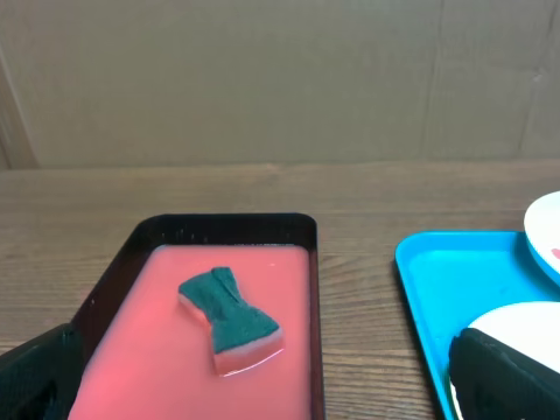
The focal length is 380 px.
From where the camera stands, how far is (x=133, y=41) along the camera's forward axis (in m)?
0.55

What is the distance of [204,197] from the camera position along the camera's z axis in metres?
0.53

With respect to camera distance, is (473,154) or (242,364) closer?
(242,364)

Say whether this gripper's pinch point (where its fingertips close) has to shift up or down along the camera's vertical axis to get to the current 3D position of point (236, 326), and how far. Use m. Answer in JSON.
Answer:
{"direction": "down", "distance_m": 0.052}

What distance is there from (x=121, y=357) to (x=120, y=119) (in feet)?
1.43

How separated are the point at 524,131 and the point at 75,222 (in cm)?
65.3

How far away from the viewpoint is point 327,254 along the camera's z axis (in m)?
0.40

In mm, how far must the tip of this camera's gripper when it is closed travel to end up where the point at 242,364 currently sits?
198

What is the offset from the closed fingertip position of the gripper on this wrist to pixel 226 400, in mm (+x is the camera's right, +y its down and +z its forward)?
(-32, 96, 160)

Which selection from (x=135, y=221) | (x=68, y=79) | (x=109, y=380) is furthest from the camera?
(x=68, y=79)

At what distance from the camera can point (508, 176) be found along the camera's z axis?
0.53 meters

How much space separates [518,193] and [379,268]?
0.821ft

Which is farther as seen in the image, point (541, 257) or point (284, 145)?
point (284, 145)

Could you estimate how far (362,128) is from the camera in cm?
59.0

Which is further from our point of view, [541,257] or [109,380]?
[541,257]

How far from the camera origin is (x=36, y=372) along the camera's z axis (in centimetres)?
7.4

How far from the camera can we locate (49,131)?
2.064 ft

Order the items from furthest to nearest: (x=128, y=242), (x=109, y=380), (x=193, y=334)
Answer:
(x=128, y=242) → (x=193, y=334) → (x=109, y=380)

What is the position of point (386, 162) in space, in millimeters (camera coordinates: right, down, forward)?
(166, -74, 597)

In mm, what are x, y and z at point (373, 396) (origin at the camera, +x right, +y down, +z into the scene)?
(64, 127, 258)

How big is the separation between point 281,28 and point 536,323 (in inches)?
17.93

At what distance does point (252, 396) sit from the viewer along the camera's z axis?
0.26 m

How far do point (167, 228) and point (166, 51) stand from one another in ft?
0.97

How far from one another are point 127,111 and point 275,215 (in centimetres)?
35.9

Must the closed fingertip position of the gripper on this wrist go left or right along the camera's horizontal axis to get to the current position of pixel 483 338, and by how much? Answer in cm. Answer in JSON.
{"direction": "right", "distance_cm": 4.9}

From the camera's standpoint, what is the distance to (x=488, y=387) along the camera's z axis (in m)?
0.08

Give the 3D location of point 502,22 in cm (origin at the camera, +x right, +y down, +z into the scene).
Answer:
(29.3, -24.8, 50.6)
